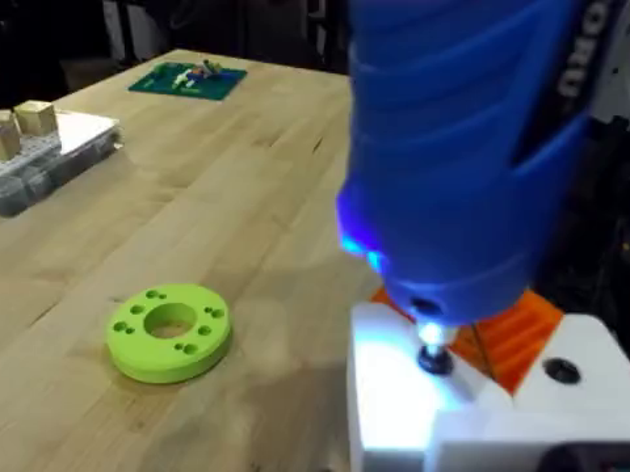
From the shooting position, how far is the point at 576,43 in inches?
3.57

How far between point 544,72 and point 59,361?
360 mm

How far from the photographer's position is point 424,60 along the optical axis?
9.3 cm

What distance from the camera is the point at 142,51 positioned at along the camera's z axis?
216.2cm

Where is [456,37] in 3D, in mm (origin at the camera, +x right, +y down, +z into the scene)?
(27, -37, 90)

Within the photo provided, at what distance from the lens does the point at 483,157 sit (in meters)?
0.097

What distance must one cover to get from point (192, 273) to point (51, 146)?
0.822 ft

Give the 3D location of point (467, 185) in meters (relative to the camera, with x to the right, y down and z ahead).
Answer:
(0.033, -0.011, 0.101)

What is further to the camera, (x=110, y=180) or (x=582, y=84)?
(x=110, y=180)

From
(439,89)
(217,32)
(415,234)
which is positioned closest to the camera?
(439,89)

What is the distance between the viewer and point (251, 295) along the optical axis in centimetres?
41.0

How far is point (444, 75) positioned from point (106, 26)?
2.356 m

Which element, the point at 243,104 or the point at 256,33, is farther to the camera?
the point at 256,33

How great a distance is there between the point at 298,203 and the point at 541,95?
45.1 centimetres

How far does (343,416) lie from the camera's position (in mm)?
317

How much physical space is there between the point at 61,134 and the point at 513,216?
23.43 inches

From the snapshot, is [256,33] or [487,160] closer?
[487,160]

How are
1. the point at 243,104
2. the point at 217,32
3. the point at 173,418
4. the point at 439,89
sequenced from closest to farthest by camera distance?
the point at 439,89 → the point at 173,418 → the point at 243,104 → the point at 217,32

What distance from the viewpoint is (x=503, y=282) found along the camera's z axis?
4.74 inches

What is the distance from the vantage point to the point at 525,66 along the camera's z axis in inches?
3.53

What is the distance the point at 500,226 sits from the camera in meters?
0.107

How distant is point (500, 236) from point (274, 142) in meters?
0.587

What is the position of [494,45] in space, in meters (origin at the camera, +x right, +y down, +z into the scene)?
(0.033, -0.036, 0.088)
